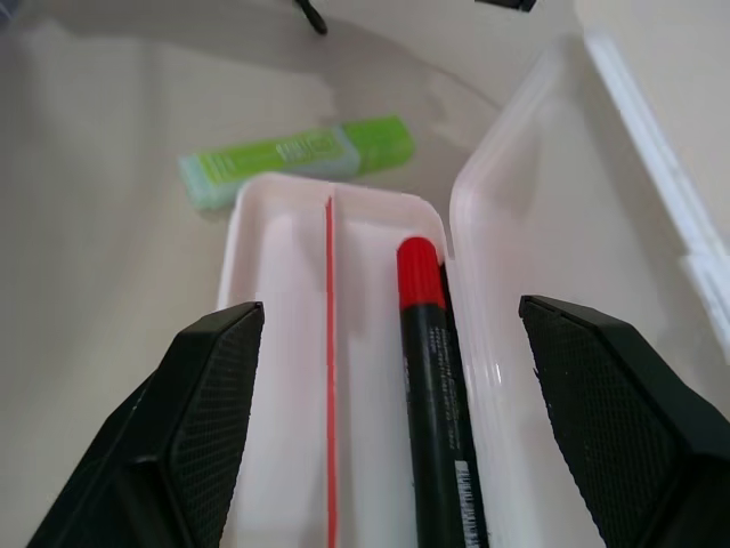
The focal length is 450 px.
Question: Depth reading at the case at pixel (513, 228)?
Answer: It's 157 millimetres away.

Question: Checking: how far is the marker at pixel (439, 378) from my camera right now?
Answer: It's roughly 155 millimetres from the lens.

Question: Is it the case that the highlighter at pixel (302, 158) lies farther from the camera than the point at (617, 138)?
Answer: yes

